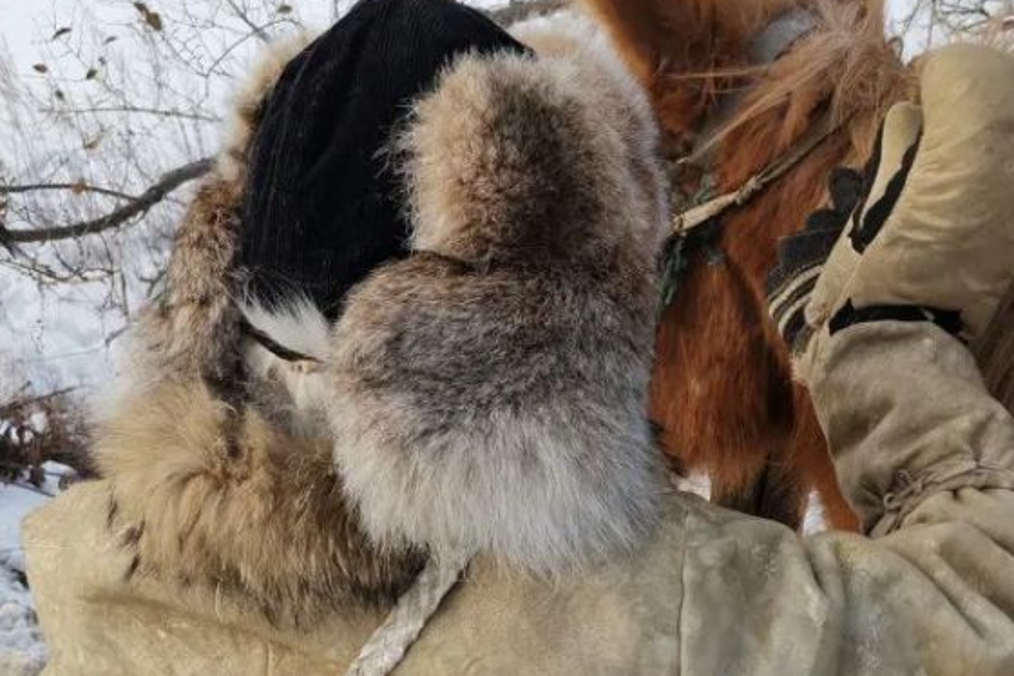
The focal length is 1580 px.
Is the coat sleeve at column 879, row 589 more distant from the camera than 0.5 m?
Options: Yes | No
Yes
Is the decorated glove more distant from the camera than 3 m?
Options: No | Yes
No
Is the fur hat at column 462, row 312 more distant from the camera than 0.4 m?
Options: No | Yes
Yes
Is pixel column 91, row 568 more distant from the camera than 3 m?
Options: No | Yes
No
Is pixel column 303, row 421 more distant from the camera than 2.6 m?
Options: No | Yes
No
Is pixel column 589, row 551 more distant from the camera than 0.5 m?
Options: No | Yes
Yes
